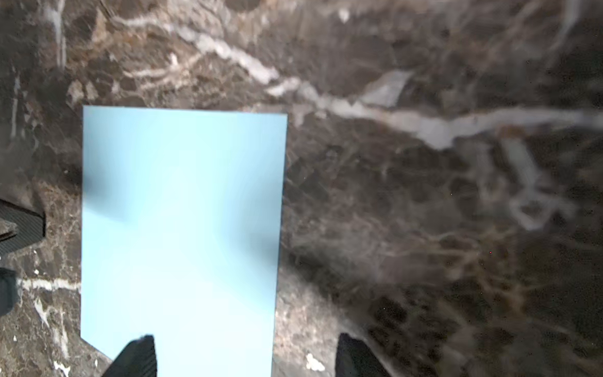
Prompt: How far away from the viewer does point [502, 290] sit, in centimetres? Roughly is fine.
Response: Approximately 10 centimetres.

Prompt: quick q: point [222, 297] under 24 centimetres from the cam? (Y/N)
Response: Y

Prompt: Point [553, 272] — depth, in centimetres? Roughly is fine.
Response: It's about 9 centimetres away.

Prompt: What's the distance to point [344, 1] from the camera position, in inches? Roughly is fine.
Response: 4 inches or so.

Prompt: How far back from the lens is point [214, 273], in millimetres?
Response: Estimated at 137 millimetres.

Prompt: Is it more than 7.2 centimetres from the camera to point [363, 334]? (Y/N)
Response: Y

